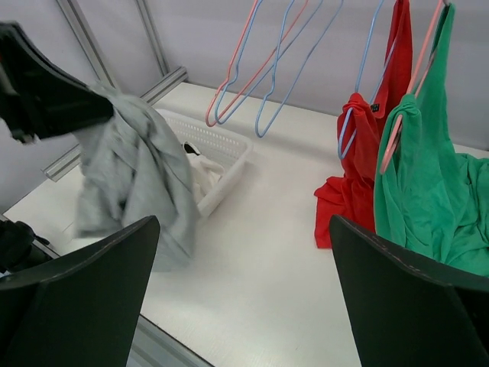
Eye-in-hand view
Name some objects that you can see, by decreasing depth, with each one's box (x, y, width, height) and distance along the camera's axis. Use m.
1. white plastic basket: [157, 109, 96, 109]; 0.735 m
2. white cloth: [186, 145, 39, 58]; 0.652 m
3. red cloth: [315, 0, 98, 248]; 0.644 m
4. green cloth: [374, 5, 115, 271]; 0.544 m

